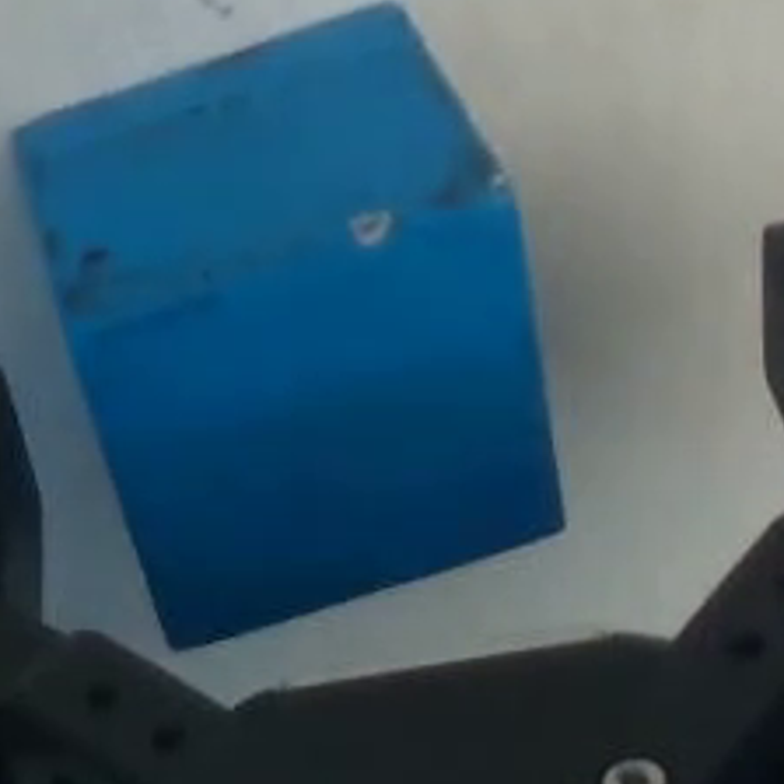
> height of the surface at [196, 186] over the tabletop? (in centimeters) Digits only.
2.8
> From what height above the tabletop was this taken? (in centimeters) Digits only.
24.0
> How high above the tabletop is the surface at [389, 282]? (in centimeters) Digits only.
4.9
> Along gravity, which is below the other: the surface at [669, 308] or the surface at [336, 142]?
surface at [669, 308]
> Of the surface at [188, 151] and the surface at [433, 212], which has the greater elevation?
surface at [433, 212]
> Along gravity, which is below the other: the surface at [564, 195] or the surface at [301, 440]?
surface at [564, 195]
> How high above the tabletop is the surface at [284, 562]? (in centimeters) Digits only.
5.0
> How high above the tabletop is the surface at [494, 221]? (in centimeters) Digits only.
4.9
